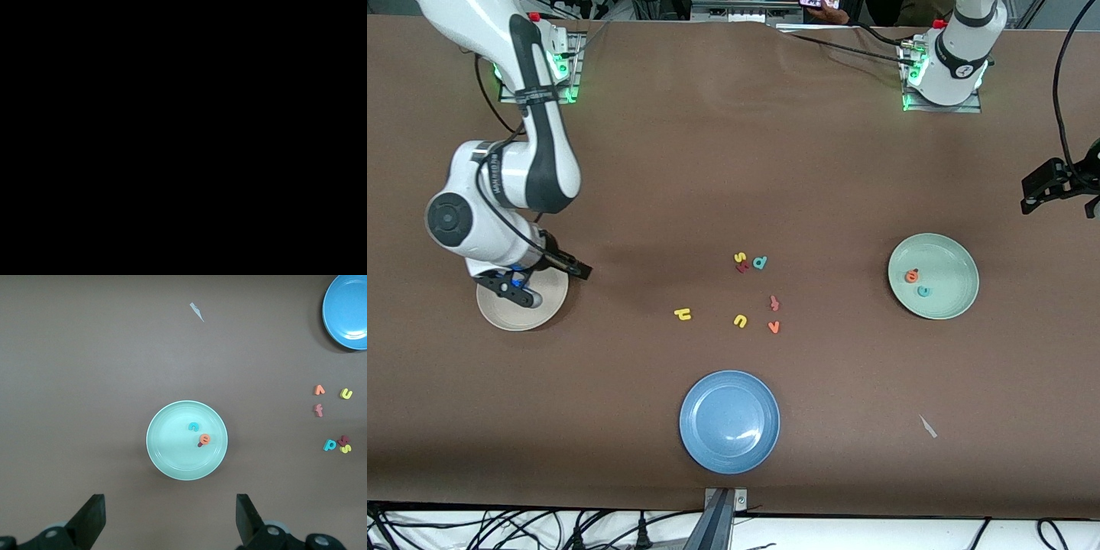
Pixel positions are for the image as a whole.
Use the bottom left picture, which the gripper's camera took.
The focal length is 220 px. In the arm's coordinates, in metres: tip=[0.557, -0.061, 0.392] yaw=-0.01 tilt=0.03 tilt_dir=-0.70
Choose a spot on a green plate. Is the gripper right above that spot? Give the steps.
Green plate: pixel (166, 458)
Going straight down, the gripper lands at: (177, 422)
Offset right in the image ≈ -0.029 m
Offset up in the image ≈ -0.088 m
Image right, in the arm's axes = (cos(yaw), sin(yaw)) = (cos(-0.01), sin(-0.01)) = (1.000, -0.010)
Image up, in the arm's axes = (-sin(yaw), cos(yaw)) = (0.010, 1.000)
Move = offset right × image right + offset up × image up = -0.029 × (1.000, -0.010) + (-0.088) × (0.010, 1.000) = (-0.030, -0.088) m
Target = tip + move = (0.557, -0.061) + (-0.030, -0.088) = (0.527, -0.149) m
Length of the move = √((-0.030)² + (-0.088)²) = 0.093 m
Lined up (within 0.02 m)? 0.093 ≥ 0.02, so no
